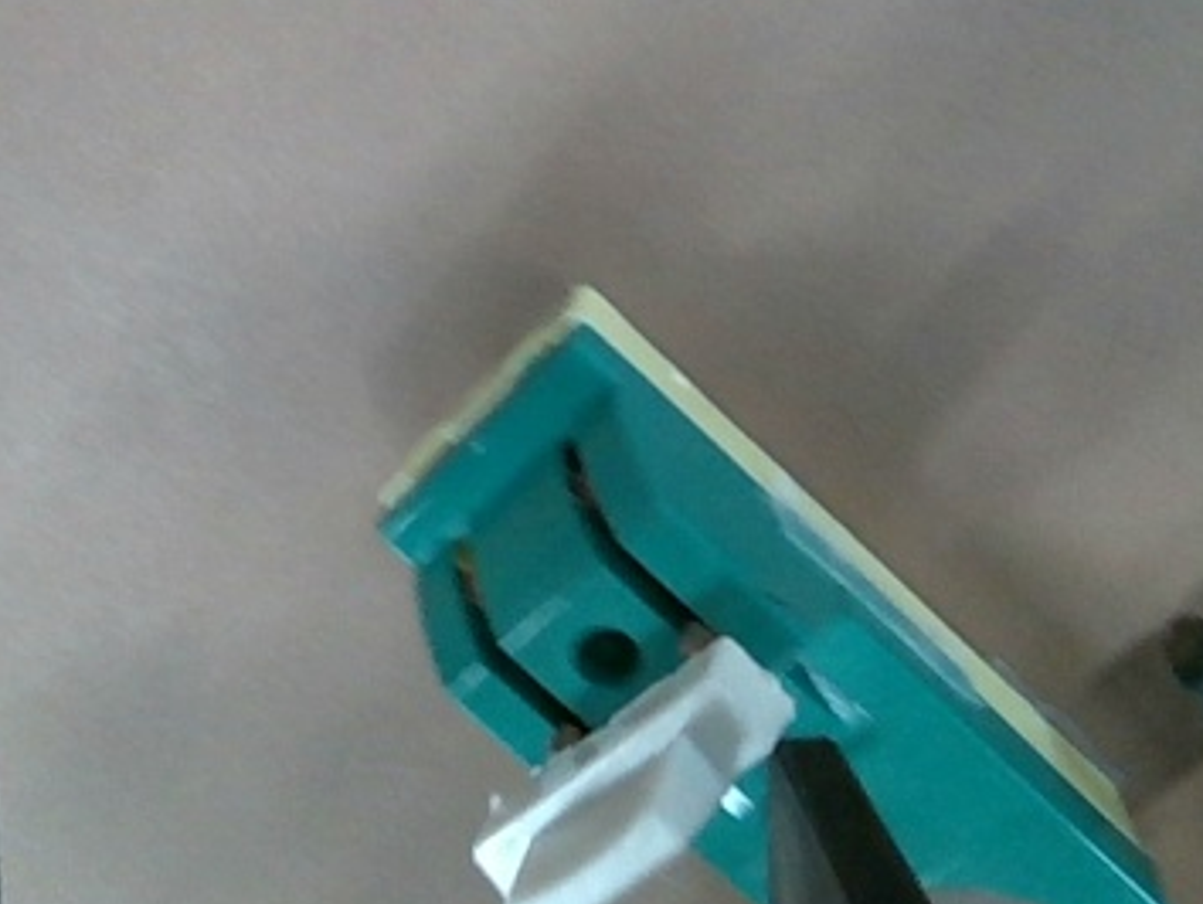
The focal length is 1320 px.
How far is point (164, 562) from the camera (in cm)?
22.5
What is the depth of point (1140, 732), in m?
0.207
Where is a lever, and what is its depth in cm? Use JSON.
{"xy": [626, 810], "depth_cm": 14.5}
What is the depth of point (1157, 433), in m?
0.195
